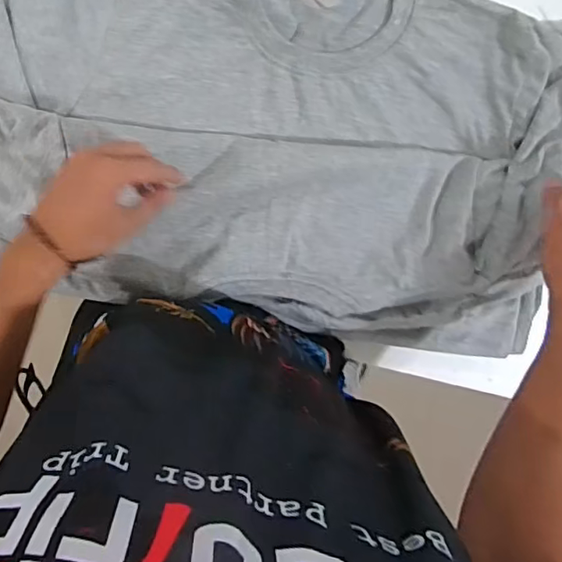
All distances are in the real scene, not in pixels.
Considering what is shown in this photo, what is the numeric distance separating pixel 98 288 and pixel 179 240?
107 mm

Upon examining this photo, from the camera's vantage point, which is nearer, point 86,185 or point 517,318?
point 86,185

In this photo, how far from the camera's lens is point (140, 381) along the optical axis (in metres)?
0.346

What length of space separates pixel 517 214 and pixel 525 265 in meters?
0.058

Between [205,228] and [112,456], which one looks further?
[205,228]

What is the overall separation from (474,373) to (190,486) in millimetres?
458

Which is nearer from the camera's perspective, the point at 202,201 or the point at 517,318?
the point at 202,201

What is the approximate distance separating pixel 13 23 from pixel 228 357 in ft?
1.259

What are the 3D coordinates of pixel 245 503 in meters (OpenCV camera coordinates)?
(-0.023, 0.111, 0.292)

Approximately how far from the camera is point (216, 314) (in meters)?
0.476

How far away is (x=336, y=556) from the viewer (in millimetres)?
285

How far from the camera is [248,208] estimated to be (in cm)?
53.3

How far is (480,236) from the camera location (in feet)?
1.877

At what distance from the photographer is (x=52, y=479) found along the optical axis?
0.278 metres

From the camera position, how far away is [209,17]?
0.490m

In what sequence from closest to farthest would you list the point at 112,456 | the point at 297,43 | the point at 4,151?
the point at 112,456, the point at 4,151, the point at 297,43

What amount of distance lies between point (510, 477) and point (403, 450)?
13.8 cm

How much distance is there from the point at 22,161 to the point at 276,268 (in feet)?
0.925

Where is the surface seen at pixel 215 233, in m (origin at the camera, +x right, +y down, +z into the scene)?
(-0.070, -0.050, 0.528)

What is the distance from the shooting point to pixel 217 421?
13.63 inches

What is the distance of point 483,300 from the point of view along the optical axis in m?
0.599

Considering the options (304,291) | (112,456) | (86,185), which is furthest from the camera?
(304,291)

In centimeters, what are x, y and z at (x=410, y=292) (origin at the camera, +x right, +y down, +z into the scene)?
(12.0, 0.5, 57.0)
